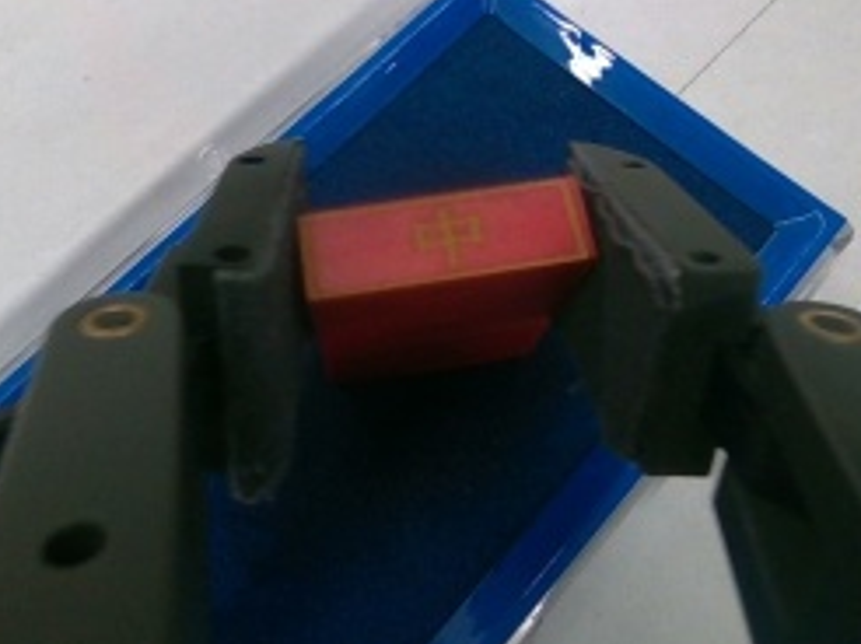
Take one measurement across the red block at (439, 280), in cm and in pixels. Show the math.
Real span ≈ 3.1 cm
Opposite edges: (305, 298), (593, 260)
Apparent span = √((593 − 305)² + (298 − 260)²) = 290 px
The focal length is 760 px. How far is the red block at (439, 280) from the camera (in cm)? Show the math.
Distance = focal length × real span ÷ apparent span = 760 × 3.1 ÷ 290 = 8.1 cm
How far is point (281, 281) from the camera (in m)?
0.08
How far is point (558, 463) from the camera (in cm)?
11.7
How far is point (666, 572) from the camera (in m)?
0.12
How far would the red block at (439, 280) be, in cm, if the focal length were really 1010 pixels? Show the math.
Distance = focal length × real span ÷ apparent span = 1010 × 3.1 ÷ 290 = 10.8 cm
